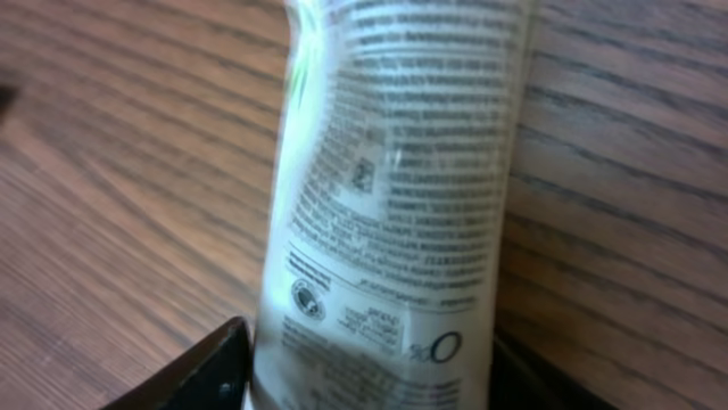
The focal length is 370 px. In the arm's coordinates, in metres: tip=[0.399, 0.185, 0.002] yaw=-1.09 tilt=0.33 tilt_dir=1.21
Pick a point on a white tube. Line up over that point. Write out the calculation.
White tube: pixel (375, 331)
Spot straight below the gripper: (359, 339)
Gap right in the picture ≈ 0.008 m
Gap up in the picture ≈ 0.014 m
Picture right, in the arm's axes = (cos(yaw), sin(yaw)) = (cos(-1.09), sin(-1.09)) = (0.462, -0.887)
Picture up, in the arm's axes = (-sin(yaw), cos(yaw)) = (0.887, 0.462)
Move = gap right × picture right + gap up × picture up = 0.008 × (0.462, -0.887) + 0.014 × (0.887, 0.462) = (0.016, -0.001) m
Target = tip + move = (0.399, 0.185) + (0.016, -0.001) = (0.415, 0.184) m
Distance to move = √(0.016² + (-0.001)²) = 0.016 m
Lined up already (within 0.02 m)? 0.016 < 0.02, so yes
